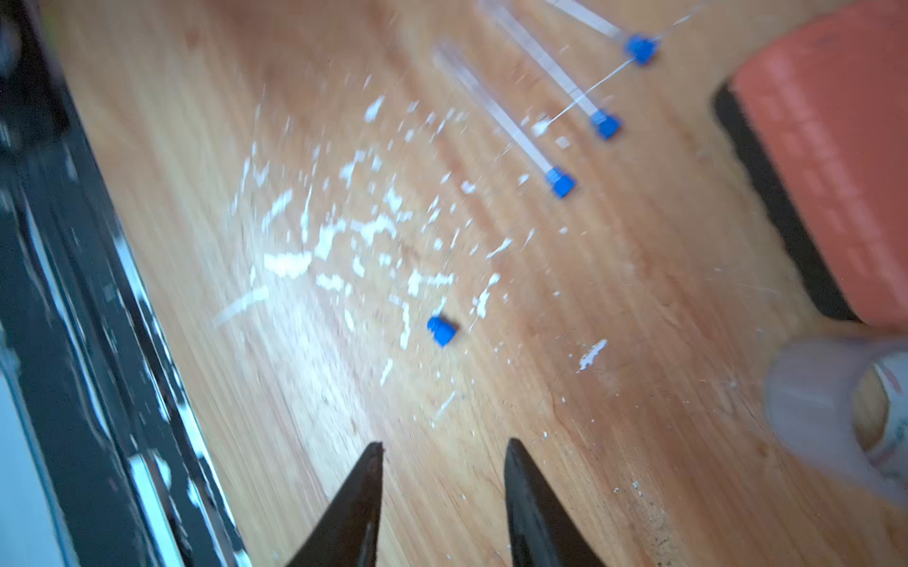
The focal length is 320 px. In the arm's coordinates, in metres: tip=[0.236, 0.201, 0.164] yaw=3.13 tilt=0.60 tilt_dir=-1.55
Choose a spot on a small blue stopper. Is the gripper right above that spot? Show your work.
Small blue stopper: at (442, 329)
Spot straight below the gripper: (449, 376)
Offset right in the picture ~ -0.005 m
Offset up in the picture ~ 0.034 m
Picture right, in the arm's axes = (cos(yaw), sin(yaw)) = (cos(3.13), sin(3.13)) = (-1.000, 0.012)
Picture up, in the arm's axes = (-sin(yaw), cos(yaw)) = (-0.012, -1.000)
Move = offset right * picture right + offset up * picture up = -0.005 * (-1.000, 0.012) + 0.034 * (-0.012, -1.000) = (0.005, -0.034) m
Goal = tip + move = (0.236, 0.201) + (0.005, -0.034) = (0.241, 0.167) m
Length of the move = sqrt(0.005**2 + (-0.034)**2) = 0.034 m
Lined up (within 0.02 m)? 0.034 >= 0.02, so no
